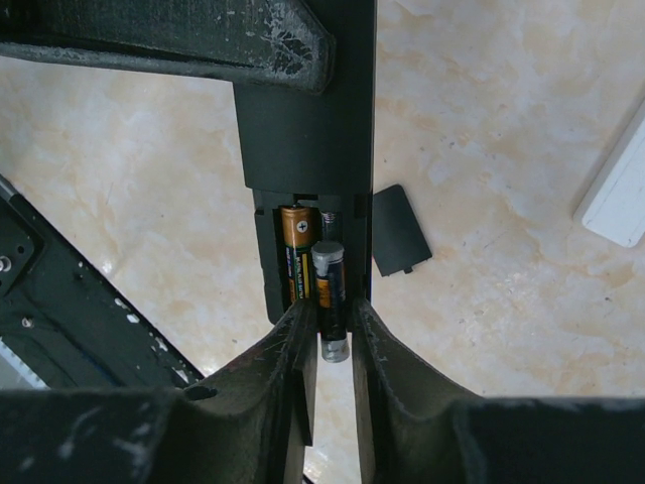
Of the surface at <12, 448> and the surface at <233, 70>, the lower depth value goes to the surface at <12, 448>.
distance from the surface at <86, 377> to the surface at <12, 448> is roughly 40.9 cm
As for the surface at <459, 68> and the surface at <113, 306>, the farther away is the surface at <113, 306>.
